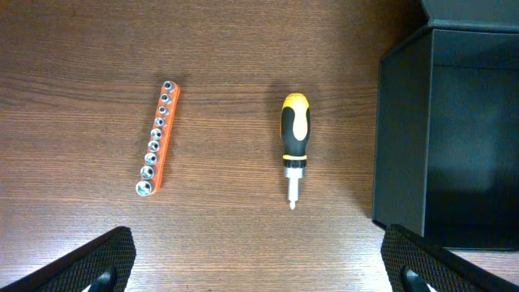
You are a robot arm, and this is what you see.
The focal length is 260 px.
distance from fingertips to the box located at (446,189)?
28.4 cm.
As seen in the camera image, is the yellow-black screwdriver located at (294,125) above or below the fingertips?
Above.
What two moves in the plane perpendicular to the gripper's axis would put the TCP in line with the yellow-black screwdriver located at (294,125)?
Right 3.4 cm, down 2.3 cm.
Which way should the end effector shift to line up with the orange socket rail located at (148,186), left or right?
Left.
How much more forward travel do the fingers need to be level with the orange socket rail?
15.1 cm.
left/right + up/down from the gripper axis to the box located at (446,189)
Right 20.7 cm, down 9.8 cm.
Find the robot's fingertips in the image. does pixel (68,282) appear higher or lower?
Lower.
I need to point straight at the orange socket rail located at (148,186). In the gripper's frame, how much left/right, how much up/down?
Left 11.3 cm, down 8.1 cm.
